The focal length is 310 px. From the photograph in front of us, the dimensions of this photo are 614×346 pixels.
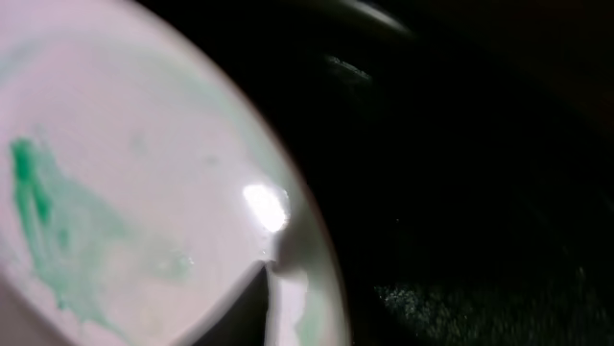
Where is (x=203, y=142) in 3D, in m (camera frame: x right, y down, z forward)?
(-0.030, -0.009, 0.092)

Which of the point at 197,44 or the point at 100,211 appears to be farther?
the point at 100,211

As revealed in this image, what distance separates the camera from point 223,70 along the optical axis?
86 mm

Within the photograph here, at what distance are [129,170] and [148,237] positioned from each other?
0.025 m

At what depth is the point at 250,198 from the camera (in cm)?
9.3

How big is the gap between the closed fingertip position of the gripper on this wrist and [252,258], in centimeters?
1.8

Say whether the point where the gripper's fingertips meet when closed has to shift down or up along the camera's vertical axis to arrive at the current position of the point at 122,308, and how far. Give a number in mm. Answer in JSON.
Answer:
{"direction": "down", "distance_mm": 23}

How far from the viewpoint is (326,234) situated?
0.313 ft

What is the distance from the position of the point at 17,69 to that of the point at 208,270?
0.095 metres

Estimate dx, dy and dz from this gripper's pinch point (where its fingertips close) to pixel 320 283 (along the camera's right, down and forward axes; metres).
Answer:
(0.005, 0.000, 0.001)

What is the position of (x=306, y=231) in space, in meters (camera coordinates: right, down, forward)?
(0.001, 0.018, 0.092)

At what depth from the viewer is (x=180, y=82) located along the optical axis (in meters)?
0.089

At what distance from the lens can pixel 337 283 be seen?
0.319 ft

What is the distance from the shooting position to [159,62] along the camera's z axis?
0.089 metres

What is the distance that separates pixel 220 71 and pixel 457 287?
9.2 centimetres

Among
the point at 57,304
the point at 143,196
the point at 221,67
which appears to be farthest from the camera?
the point at 57,304

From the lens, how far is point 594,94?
0.067 m

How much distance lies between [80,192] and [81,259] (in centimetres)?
3.3

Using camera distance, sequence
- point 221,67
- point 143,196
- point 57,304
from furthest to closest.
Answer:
1. point 57,304
2. point 143,196
3. point 221,67

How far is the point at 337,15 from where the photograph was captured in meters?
0.075

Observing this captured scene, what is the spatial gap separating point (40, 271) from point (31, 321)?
33 mm

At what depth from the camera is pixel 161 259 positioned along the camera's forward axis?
11.3cm

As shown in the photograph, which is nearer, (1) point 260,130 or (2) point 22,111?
(1) point 260,130

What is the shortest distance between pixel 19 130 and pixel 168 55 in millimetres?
74

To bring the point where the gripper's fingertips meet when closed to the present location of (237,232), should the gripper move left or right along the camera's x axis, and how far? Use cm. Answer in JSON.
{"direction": "left", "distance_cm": 2.1}

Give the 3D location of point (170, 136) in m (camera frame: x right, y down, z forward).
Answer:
(-0.041, -0.011, 0.095)
